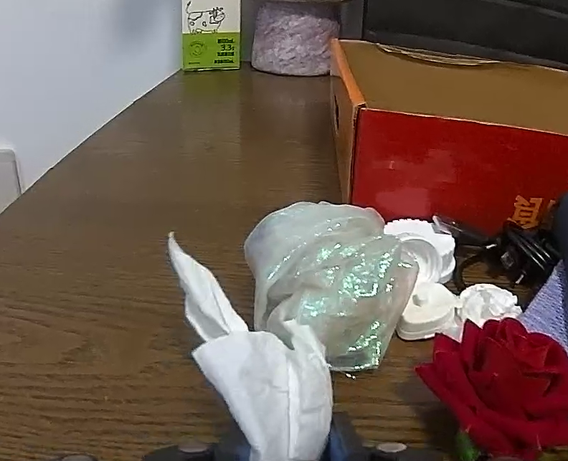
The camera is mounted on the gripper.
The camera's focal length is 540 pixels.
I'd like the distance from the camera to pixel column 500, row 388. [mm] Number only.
149
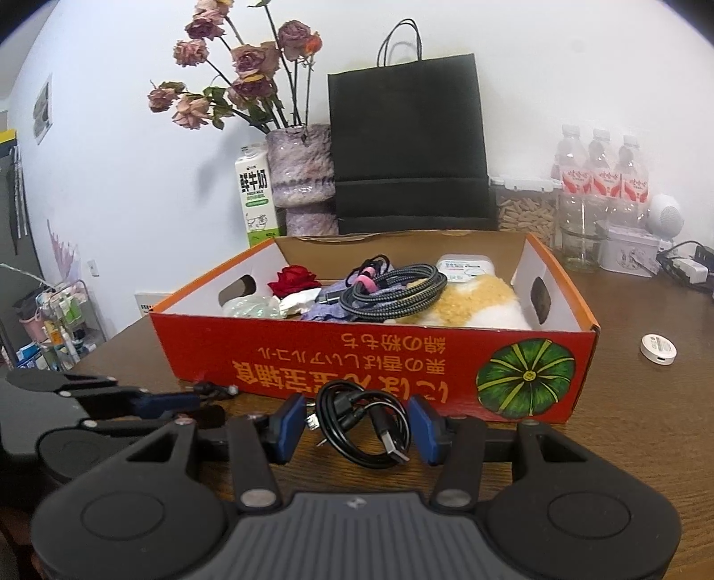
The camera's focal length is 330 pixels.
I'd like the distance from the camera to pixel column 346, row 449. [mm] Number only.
131
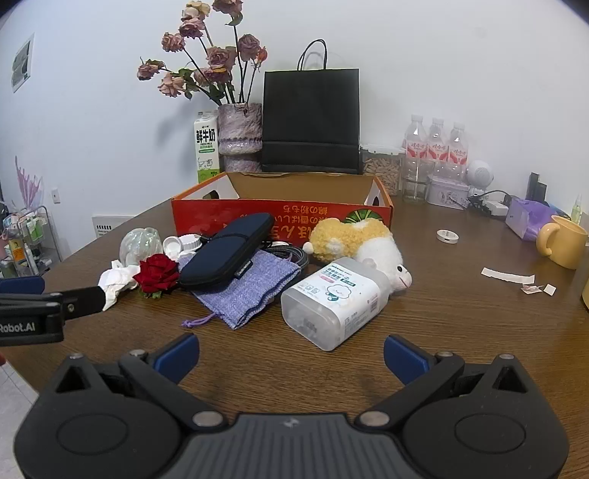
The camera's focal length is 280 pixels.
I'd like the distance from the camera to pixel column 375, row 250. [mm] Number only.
294
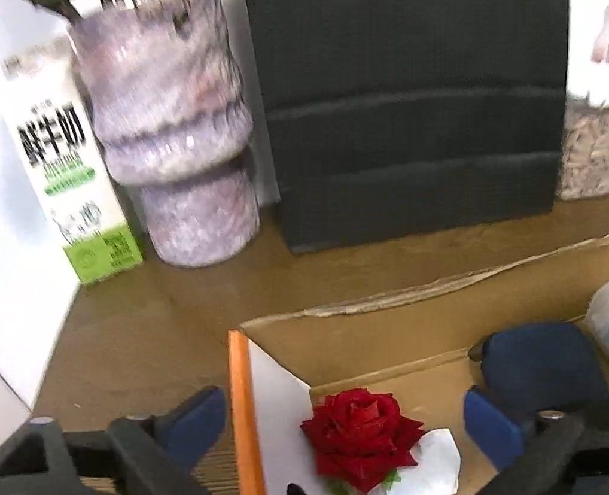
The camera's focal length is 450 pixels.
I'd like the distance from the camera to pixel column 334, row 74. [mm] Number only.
316
